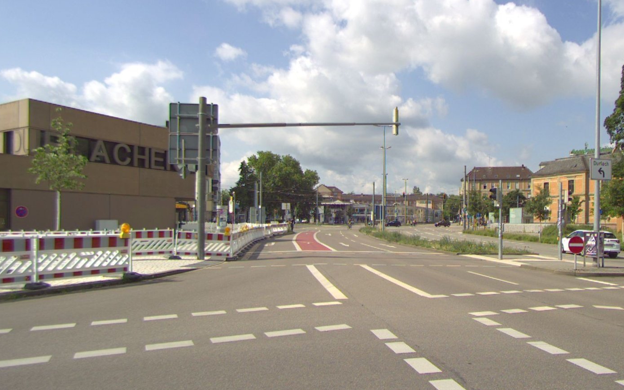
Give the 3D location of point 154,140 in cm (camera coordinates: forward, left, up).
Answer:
(3190, 1064, 354)

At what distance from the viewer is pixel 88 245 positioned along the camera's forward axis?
1117 cm

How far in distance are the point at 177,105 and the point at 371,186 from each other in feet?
164

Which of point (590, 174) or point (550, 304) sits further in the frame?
point (590, 174)

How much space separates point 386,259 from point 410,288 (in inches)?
270

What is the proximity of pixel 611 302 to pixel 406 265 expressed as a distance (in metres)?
7.04

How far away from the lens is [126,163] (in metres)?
30.3

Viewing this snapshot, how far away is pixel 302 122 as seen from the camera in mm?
18599

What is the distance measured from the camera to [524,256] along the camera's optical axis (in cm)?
1888

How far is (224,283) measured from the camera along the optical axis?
10258 millimetres

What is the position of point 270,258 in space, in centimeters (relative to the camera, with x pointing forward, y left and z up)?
(1684, 153, -230)

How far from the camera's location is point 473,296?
838cm

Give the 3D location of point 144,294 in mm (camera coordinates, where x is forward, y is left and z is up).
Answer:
(9032, 3249, -1884)

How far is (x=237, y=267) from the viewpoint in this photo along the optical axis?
14.0 metres

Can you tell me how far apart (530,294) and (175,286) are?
24.9 ft

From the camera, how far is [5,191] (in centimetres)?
2492

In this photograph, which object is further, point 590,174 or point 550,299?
point 590,174

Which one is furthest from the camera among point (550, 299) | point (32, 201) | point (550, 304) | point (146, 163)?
point (146, 163)

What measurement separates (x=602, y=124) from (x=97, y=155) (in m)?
38.6

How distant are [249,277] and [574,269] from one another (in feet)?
34.4

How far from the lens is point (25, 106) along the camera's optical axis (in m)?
25.5

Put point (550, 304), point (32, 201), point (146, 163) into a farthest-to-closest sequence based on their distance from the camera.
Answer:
point (146, 163), point (32, 201), point (550, 304)

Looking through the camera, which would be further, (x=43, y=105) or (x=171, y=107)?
(x=43, y=105)
